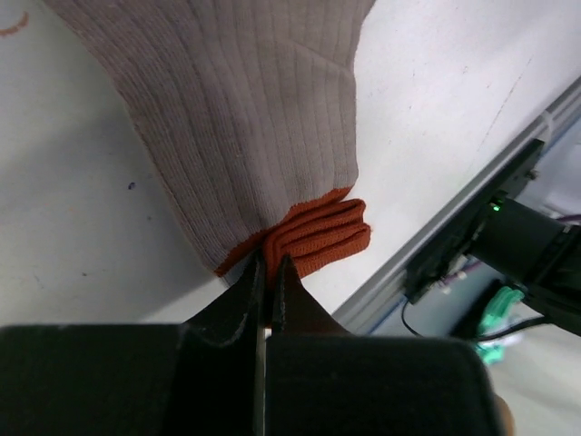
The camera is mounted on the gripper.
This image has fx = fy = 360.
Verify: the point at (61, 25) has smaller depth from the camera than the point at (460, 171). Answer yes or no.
Yes
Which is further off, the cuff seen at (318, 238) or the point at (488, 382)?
My answer is the cuff seen at (318, 238).
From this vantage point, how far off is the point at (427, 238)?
Approximately 28.9 centimeters.
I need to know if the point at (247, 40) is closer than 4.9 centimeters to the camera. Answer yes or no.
No
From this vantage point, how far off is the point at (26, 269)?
9.4 centimeters or so.
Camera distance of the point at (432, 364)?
3.2 centimeters, roughly.
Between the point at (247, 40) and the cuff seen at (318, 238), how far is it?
Around 8.0 centimeters.
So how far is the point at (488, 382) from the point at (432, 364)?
Estimated: 0.5 centimeters.
